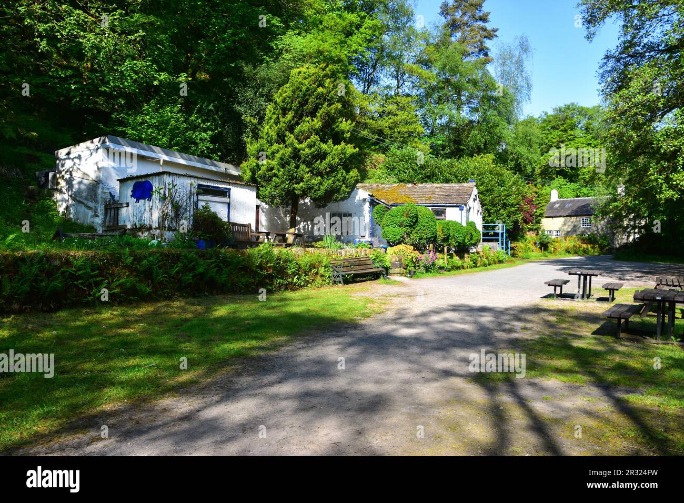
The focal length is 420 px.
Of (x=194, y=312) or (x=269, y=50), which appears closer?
(x=194, y=312)

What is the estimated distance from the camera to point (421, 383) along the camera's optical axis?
5758mm

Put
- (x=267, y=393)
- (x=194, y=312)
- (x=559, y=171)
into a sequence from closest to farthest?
(x=267, y=393) → (x=194, y=312) → (x=559, y=171)

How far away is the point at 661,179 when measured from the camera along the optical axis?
17125 mm

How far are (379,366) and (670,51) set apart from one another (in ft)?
74.5

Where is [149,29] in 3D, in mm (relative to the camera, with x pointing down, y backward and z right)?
(-13916, -26203, -12071)

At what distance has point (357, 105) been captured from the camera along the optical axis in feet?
135

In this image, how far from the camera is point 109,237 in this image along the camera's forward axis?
13.6 m

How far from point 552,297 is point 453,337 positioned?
664 cm

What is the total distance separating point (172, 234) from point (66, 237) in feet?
11.5

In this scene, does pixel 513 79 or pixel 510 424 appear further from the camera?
pixel 513 79

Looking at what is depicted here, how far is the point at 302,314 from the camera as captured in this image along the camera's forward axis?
10547mm

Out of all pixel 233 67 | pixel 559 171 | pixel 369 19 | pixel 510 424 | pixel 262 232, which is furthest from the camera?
pixel 559 171

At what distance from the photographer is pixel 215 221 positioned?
15.9 meters

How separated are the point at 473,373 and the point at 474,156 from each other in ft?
140

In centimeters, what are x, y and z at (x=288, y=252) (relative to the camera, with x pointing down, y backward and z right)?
(3, -1477, -190)

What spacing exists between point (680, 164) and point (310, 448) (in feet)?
63.8

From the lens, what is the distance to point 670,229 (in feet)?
109

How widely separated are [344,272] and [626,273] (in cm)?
1573

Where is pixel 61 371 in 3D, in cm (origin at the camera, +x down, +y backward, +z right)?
(173, -603, -404)

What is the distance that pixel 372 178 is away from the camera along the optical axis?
140 ft

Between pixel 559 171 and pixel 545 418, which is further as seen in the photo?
pixel 559 171

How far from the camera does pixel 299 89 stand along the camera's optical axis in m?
26.4
